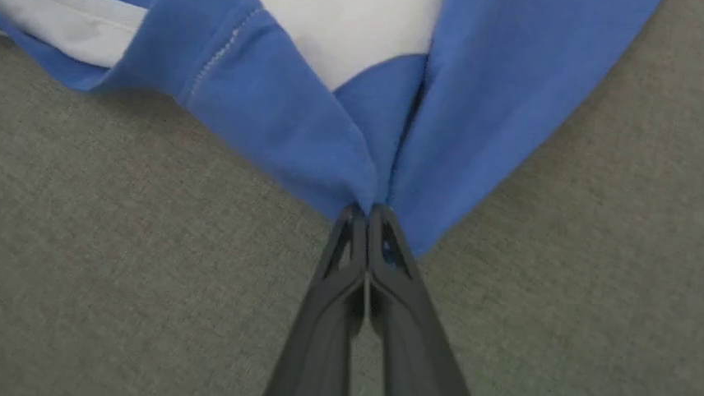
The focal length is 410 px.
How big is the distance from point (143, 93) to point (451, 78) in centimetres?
11.4

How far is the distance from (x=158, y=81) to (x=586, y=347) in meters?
0.161

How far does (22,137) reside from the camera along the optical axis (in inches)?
5.88

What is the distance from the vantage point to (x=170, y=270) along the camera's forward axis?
0.448ft

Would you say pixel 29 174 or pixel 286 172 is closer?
pixel 286 172

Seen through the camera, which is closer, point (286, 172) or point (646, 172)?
point (286, 172)

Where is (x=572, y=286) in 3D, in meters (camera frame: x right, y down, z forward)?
(0.074, 0.030, 0.135)

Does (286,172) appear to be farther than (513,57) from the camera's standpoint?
No

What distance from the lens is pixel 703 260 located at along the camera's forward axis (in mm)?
140

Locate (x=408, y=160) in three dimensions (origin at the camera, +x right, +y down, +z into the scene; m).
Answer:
(0.018, -0.012, 0.127)

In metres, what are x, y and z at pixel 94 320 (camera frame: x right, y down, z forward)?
(-0.082, 0.039, 0.134)

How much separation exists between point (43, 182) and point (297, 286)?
0.098 m

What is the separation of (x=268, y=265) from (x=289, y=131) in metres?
0.047

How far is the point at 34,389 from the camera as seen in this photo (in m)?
0.129

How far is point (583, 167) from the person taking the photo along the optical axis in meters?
0.149

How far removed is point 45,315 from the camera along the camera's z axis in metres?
0.134

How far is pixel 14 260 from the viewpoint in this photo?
0.139 metres

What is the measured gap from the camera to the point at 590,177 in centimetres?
14.8

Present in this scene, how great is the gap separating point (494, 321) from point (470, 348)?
1.2 cm

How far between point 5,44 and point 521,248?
21.4 cm

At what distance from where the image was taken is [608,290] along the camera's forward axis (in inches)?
5.32
